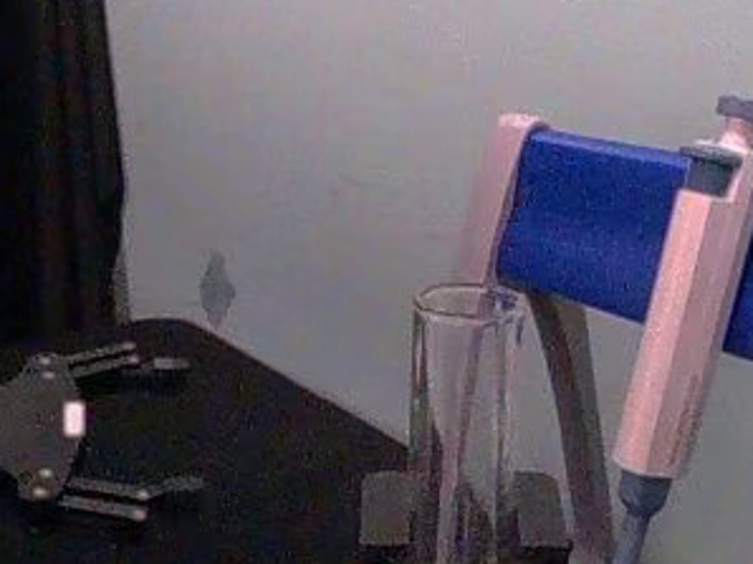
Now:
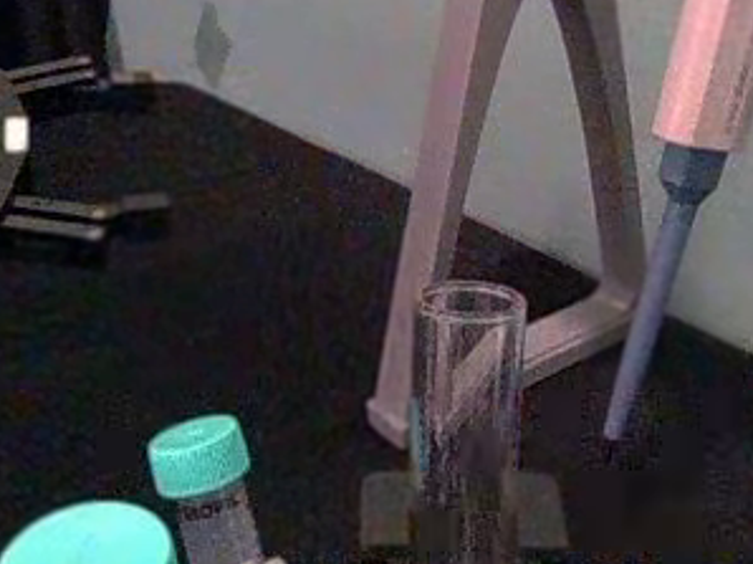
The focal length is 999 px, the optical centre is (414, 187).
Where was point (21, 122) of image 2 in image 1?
[77, 407]
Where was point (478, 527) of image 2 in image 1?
moved
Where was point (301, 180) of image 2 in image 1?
[299, 432]
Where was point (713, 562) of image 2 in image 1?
out of view
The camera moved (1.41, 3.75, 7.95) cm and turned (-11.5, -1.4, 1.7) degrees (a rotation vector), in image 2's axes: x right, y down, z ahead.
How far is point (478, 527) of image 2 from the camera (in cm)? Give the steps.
Same point in image 1: it moved, so can't triangulate
Depth ≈ 14.0 cm
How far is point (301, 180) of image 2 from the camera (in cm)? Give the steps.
Same point in image 1: (299, 432)
Lens distortion: small
Without the rotation = (299, 432) rotated by (11.5, 1.4, -1.7) degrees = (331, 229)
Disparity in y = 229 - 180 = 49 px
Pixels from centre = 229 - 187 = 42 px
Depth = (focal length · move down - pixels from centre · move ahead) / disparity = (999 · 3.75 - 42 · 7.95) / 49 = (3746.25 - 333.9) / 49 = 3412.35 / 49 = 69.6 cm
